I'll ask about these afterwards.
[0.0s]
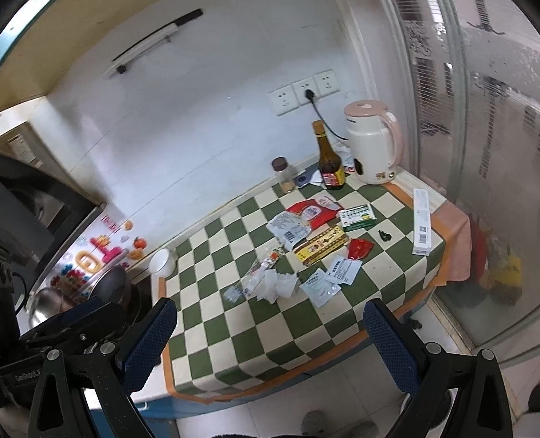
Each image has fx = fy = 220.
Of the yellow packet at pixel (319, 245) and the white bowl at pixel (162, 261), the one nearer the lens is the yellow packet.
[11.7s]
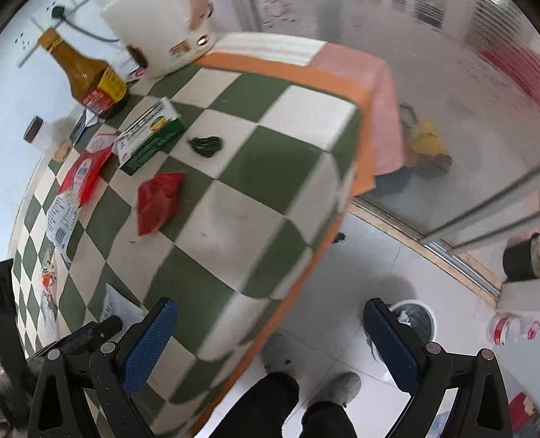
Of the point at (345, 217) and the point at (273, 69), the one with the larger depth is the point at (345, 217).
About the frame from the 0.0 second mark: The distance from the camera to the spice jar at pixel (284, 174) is 32 in.
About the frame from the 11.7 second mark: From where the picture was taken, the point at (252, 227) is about 8 in away.
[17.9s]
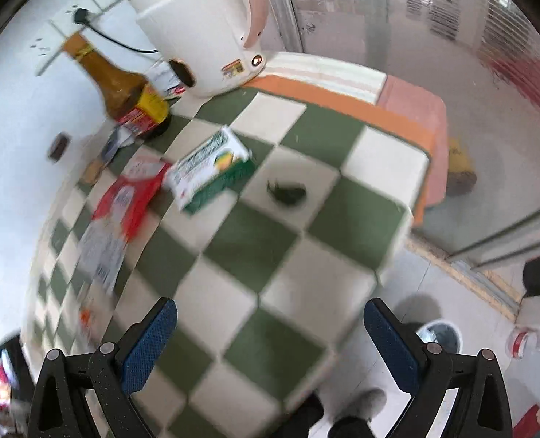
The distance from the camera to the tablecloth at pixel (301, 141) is 10 in.
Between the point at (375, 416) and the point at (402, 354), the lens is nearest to the point at (402, 354).
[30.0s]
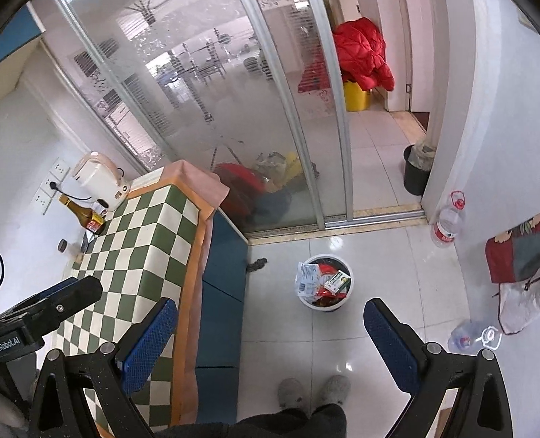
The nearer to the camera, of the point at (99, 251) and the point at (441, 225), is the point at (99, 251).
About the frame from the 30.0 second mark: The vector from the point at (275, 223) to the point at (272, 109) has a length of 32 in.
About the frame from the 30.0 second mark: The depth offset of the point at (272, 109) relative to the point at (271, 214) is -24 in.
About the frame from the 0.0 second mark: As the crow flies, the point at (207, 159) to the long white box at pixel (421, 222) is 28 in.
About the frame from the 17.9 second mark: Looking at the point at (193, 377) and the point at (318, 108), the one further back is the point at (318, 108).
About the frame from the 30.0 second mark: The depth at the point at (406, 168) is 51 in.
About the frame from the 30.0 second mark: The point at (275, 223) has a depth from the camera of 57 in.
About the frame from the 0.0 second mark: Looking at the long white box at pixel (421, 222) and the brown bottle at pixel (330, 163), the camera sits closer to the long white box.
